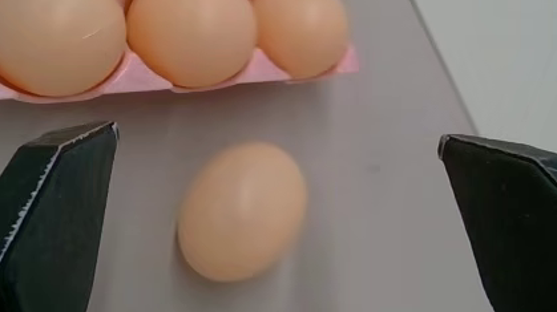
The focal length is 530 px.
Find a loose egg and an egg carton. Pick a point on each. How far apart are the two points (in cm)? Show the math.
Loose egg: at (243, 210), depth: about 16.2 cm
Egg carton: at (146, 78), depth: about 16.3 cm
Offset across the image: about 5.1 cm
Depth offset = 16.3 - 16.2 = 0.1 cm
Straight-line distance = sqrt(offset across the image^2 + depth offset^2) = sqrt(5.1^2 + 0.1^2) = 5.1 cm
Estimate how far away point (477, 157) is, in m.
0.089
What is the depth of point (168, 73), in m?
0.166
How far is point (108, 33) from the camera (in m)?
0.155
